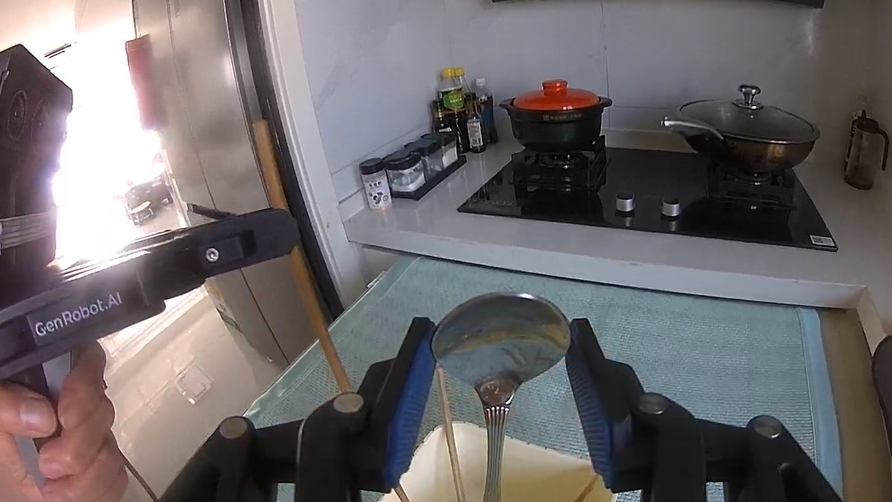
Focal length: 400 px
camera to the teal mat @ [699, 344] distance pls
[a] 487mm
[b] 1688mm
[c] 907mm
a
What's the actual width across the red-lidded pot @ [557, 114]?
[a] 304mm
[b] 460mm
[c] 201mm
c
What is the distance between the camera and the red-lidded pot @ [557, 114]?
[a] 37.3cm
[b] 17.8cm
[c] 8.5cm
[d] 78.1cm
d
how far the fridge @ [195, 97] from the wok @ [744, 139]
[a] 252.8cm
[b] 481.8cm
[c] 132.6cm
c
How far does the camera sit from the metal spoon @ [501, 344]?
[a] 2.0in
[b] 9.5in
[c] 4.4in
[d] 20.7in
c
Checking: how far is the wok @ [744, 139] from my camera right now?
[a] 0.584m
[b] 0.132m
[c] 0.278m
a
